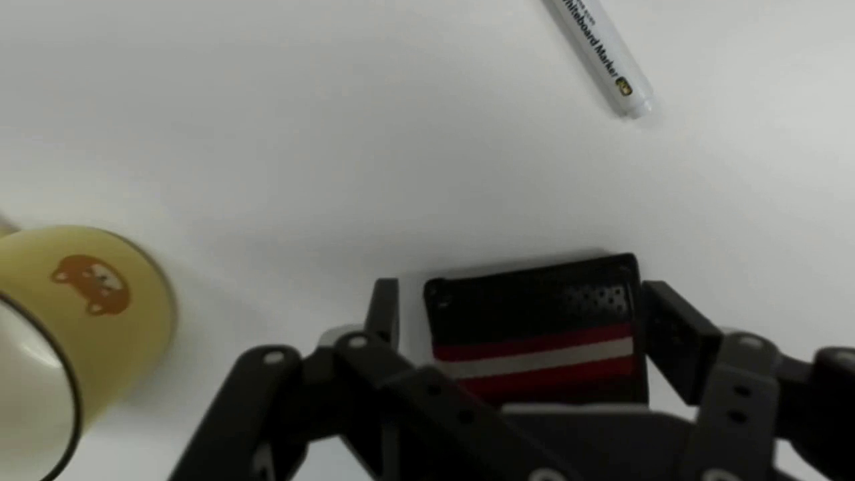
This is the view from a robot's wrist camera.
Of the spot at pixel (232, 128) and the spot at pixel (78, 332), the spot at pixel (78, 332) is higher.
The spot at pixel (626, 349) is 3 cm above the table.
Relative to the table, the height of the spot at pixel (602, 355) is 3 cm.
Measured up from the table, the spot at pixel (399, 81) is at 0 cm.
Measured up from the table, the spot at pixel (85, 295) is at 6 cm.
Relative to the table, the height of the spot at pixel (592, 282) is 2 cm.
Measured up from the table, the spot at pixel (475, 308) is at 2 cm.
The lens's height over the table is 24 cm.
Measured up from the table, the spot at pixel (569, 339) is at 3 cm.
